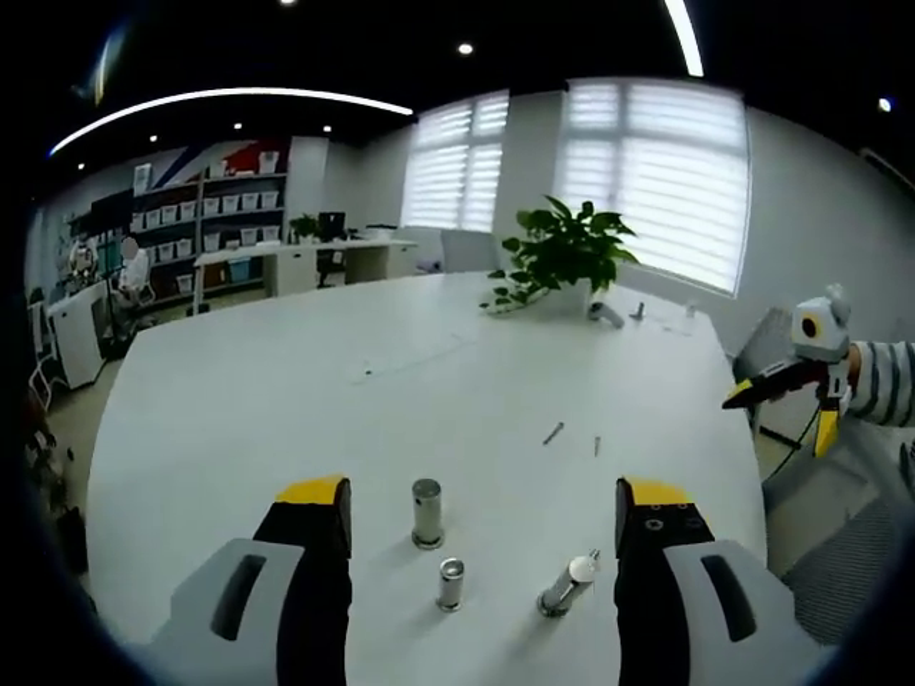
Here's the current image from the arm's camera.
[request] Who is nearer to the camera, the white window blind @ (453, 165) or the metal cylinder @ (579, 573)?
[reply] metal cylinder
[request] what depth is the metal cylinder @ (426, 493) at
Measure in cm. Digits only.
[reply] 17.8
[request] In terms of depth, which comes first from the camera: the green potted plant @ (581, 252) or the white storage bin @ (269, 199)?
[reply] green potted plant
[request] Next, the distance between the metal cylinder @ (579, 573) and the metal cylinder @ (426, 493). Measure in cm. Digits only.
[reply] 10.8
